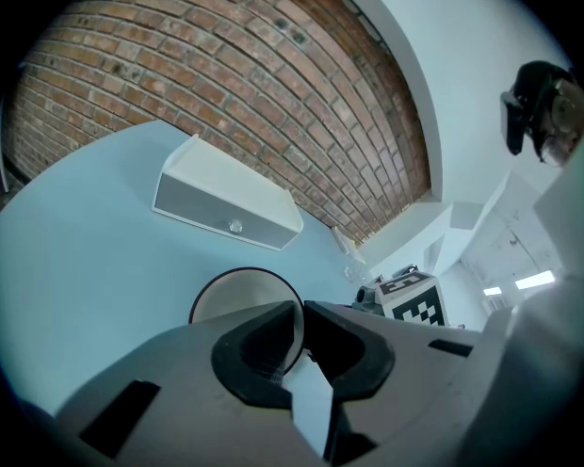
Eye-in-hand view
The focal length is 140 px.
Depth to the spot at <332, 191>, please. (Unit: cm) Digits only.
60.5
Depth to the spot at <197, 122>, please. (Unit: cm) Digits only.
31.8
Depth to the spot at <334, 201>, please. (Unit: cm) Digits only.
65.1
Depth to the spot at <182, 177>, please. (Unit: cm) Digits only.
13.9
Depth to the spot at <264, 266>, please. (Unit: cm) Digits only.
24.7
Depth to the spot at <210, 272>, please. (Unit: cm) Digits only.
17.1
